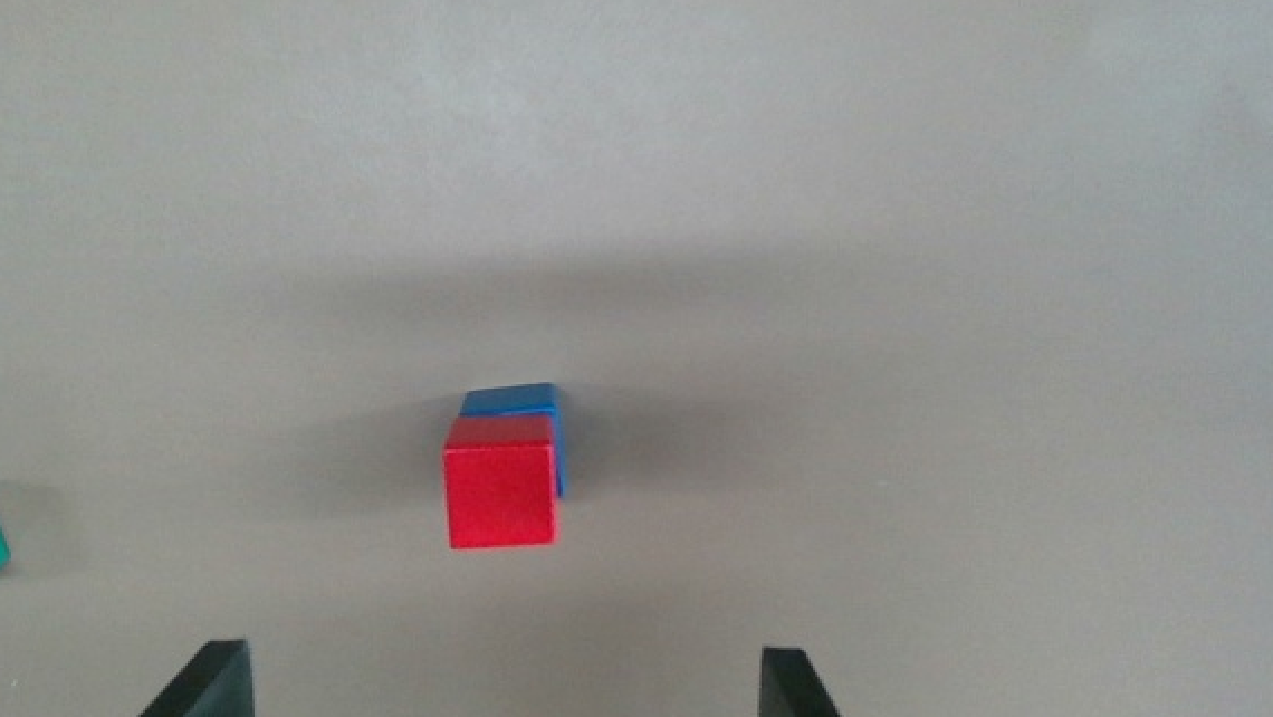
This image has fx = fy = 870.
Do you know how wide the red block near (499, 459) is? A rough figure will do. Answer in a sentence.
The red block near (499, 459) is roughly 5 cm across.
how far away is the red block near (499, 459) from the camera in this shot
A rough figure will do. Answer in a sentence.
The distance between the lens and the red block near (499, 459) is 38 cm.
